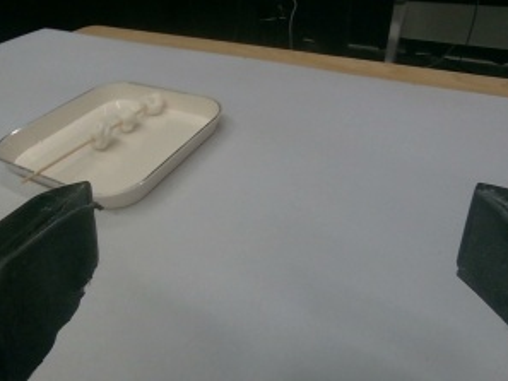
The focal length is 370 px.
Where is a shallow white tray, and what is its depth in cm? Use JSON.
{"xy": [125, 169], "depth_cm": 28.8}
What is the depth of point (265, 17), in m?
1.69
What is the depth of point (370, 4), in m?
1.57
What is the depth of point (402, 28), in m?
1.55
